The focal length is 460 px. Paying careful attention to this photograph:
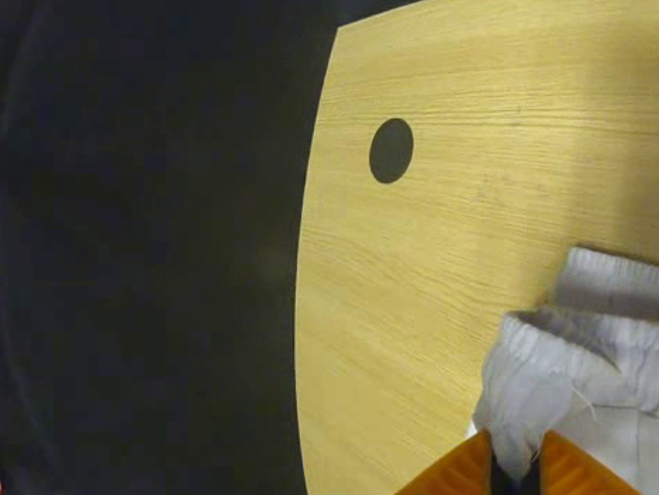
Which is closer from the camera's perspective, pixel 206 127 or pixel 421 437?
pixel 421 437

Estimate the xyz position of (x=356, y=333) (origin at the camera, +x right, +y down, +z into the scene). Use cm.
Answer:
(1.9, 7.7, 35.5)

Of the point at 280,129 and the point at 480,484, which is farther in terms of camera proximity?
the point at 280,129

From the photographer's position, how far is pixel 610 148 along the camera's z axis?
0.565 ft

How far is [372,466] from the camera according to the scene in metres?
0.355

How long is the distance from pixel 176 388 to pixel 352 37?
0.407 meters

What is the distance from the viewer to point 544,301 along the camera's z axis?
0.206m

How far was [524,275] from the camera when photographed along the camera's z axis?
0.216 m

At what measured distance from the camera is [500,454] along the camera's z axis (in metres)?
0.114

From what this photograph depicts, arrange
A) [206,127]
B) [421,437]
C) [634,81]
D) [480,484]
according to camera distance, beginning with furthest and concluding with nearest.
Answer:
[206,127]
[421,437]
[634,81]
[480,484]

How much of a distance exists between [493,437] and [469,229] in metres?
0.155

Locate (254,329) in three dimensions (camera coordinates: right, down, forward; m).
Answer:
(-0.084, 0.094, 0.470)

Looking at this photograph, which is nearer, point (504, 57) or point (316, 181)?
point (504, 57)

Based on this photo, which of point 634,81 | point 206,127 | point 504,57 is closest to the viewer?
point 634,81

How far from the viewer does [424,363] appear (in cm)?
28.7

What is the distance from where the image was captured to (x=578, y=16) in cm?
18.4

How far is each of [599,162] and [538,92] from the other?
2.35 inches

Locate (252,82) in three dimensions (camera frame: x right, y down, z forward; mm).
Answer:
(-81, -164, 388)

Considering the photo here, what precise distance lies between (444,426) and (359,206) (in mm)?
191

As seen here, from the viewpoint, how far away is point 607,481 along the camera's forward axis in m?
0.084

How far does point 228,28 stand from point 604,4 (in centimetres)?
30.2

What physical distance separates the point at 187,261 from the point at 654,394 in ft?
1.225

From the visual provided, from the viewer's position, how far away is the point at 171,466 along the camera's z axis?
0.428 metres
